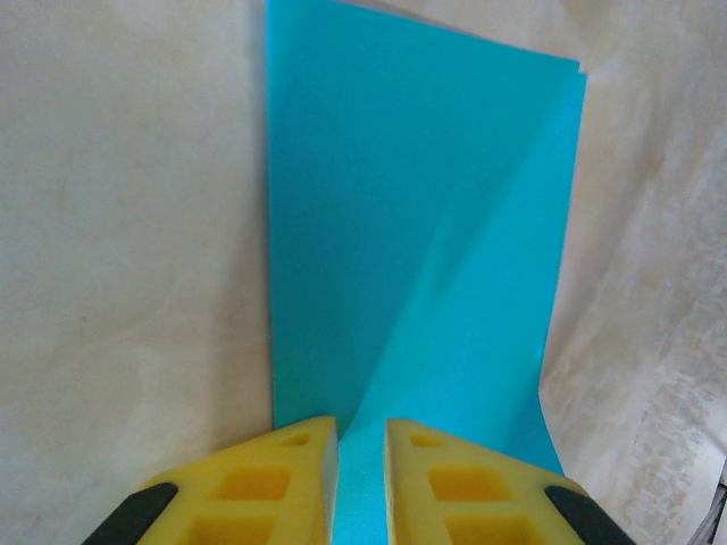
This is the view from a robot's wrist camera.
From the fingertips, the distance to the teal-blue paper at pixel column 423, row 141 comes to 6.3 cm.
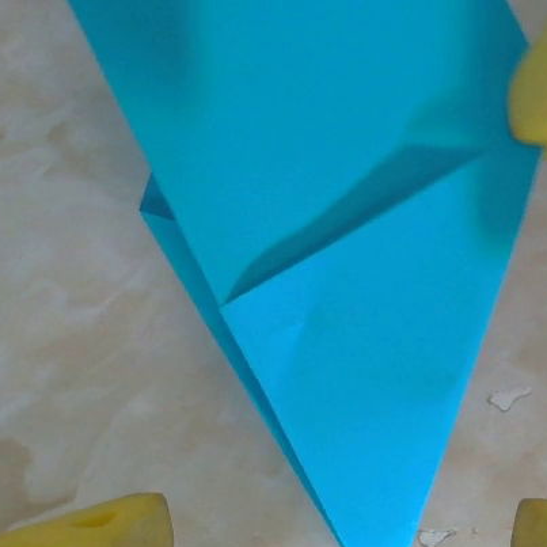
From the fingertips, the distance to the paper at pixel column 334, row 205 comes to 6.2 cm.
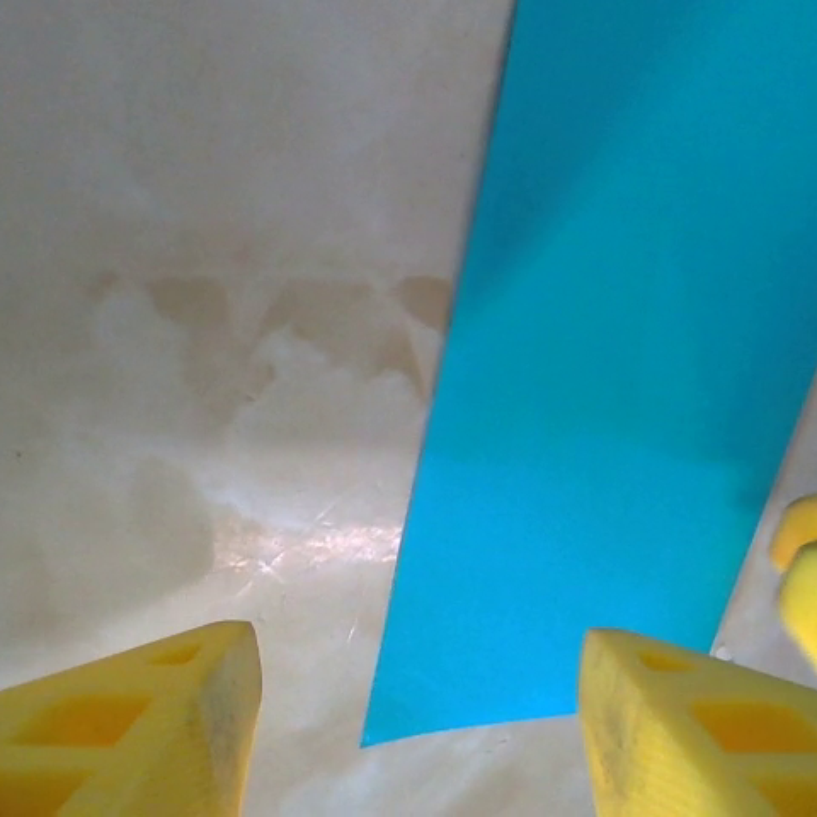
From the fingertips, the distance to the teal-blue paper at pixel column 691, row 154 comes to 9.9 cm.
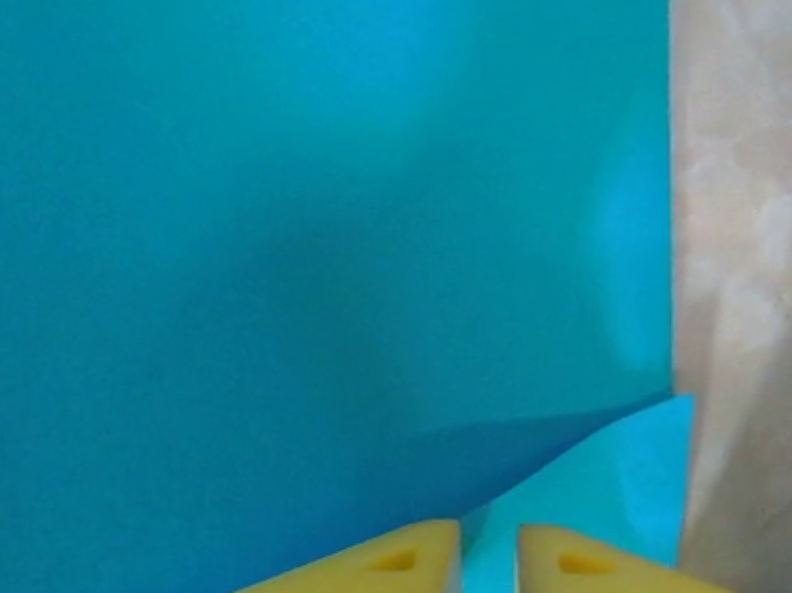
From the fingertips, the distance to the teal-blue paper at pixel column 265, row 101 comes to 5.9 cm.
